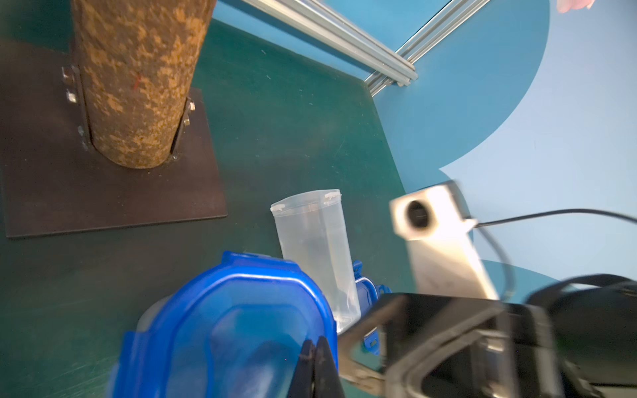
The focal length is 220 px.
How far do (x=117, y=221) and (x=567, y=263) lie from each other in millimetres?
662

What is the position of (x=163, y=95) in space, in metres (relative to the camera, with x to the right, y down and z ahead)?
(-0.084, -0.064, 0.125)

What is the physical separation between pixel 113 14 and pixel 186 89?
0.151 feet

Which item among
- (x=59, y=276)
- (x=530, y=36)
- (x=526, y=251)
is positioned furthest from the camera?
(x=526, y=251)

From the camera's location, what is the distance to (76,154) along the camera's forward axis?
16.4 cm

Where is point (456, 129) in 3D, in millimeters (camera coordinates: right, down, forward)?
(304, -175, 476)

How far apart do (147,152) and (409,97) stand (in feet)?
1.770

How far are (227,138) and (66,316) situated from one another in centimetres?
18.6

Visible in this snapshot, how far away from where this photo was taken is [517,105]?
409 mm

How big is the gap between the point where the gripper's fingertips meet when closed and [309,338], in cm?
0.6

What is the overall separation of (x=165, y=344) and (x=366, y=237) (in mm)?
329

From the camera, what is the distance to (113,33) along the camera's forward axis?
3.65 inches

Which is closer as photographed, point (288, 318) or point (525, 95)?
point (288, 318)

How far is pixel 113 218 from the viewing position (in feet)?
0.554

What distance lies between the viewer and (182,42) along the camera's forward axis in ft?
0.336

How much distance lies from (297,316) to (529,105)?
544 mm

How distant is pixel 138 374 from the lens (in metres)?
0.066

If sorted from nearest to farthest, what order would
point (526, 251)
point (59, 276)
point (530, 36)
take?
point (59, 276) < point (530, 36) < point (526, 251)

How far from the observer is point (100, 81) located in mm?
114

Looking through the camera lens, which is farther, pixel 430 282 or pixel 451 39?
pixel 451 39

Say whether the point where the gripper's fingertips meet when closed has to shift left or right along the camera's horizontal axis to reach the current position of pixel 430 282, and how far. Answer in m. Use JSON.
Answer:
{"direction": "right", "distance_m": 0.081}

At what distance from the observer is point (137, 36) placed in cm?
9.4

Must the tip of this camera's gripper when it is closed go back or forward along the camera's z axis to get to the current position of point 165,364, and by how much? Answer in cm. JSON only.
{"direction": "back", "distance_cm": 2.5}

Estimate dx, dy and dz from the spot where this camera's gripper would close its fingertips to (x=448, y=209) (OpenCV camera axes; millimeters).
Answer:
(84, -55, 44)

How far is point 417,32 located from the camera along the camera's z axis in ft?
1.499

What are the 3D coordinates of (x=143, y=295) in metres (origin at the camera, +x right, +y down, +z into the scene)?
(-0.131, 0.056, 0.172)

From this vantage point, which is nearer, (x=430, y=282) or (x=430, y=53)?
(x=430, y=282)
